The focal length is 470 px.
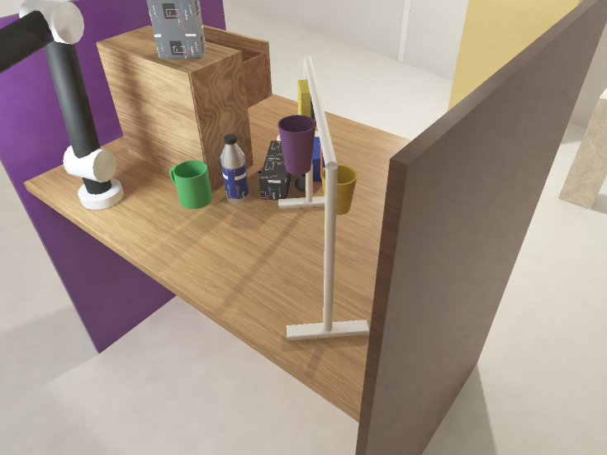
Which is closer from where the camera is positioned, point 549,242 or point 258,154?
point 258,154

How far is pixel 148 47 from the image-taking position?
1.220 m

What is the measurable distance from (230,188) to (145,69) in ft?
1.169

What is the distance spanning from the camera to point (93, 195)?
1.234 meters

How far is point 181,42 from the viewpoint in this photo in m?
1.129

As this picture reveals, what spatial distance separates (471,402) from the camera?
67.66 inches

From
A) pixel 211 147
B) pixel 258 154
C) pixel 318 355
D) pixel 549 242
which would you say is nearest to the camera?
pixel 318 355

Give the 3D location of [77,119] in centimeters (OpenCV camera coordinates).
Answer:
(-53.1, -25.4, 111.5)

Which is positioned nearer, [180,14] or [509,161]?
[509,161]

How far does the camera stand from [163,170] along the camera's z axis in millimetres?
1385

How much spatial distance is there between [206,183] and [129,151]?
389 millimetres

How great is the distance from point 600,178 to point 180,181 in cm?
225.4

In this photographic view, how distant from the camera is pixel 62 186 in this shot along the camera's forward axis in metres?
1.332

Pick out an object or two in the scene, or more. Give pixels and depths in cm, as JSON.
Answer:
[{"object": "bottle", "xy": [234, 171], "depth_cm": 119.0}, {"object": "box", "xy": [274, 174], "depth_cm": 123.9}, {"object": "mug", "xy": [194, 187], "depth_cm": 119.7}, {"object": "cup", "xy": [297, 142], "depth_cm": 89.7}]

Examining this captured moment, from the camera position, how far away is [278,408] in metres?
1.715

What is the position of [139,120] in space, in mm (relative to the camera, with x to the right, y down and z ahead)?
(-458, -297, 1325)

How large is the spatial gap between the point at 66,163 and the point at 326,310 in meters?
0.774

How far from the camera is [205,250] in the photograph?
1.114 m
